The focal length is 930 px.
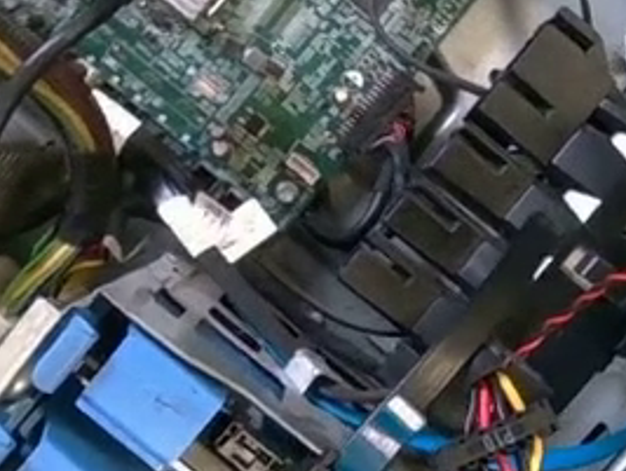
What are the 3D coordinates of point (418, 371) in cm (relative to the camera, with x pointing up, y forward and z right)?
(-2.6, 17.4, 2.0)

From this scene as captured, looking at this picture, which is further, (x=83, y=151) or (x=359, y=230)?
(x=359, y=230)

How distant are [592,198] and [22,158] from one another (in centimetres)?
18.3

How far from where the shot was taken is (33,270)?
27.0 cm

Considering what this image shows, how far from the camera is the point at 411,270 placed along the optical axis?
0.873 feet

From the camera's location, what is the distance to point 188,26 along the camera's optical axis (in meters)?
0.338

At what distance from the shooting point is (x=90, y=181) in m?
0.271

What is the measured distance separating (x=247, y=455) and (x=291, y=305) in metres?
0.085

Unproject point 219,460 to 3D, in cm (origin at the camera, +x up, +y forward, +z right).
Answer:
(-5.2, 21.1, -2.2)

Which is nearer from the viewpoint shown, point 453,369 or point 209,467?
point 453,369

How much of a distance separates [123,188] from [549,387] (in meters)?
0.140

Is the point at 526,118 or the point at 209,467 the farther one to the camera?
the point at 526,118

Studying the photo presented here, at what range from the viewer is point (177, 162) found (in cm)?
28.9

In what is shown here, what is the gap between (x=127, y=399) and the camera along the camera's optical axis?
0.205 meters

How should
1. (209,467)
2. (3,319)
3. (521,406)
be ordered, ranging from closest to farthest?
(521,406)
(209,467)
(3,319)

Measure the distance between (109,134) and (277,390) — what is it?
0.092 meters

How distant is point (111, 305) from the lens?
0.684ft

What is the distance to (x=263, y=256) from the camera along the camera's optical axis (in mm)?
317

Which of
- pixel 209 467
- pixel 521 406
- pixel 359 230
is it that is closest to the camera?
pixel 521 406

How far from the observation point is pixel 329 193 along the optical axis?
340 millimetres

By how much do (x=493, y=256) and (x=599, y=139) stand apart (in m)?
0.044

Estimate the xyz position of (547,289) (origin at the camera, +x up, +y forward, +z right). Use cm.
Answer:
(-1.5, 25.5, 6.5)

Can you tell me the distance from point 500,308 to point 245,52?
0.604ft
